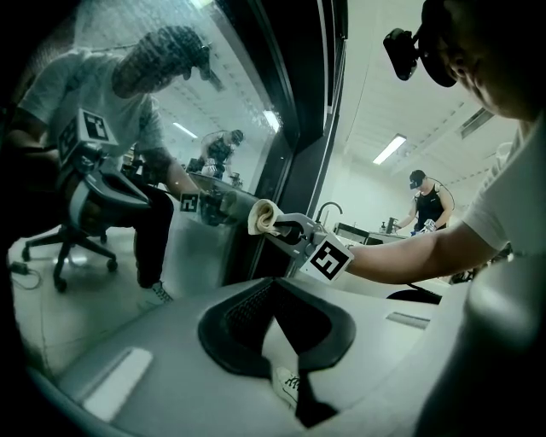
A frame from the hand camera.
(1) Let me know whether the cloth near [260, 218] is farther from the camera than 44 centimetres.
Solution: no
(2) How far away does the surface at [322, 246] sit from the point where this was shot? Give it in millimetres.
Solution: 228 millimetres
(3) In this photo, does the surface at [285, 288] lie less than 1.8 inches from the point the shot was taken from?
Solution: no
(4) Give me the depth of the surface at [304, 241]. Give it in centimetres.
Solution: 26.9 centimetres
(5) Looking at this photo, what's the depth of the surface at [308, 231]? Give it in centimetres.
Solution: 26.9 centimetres
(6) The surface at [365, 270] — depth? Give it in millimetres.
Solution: 247 millimetres
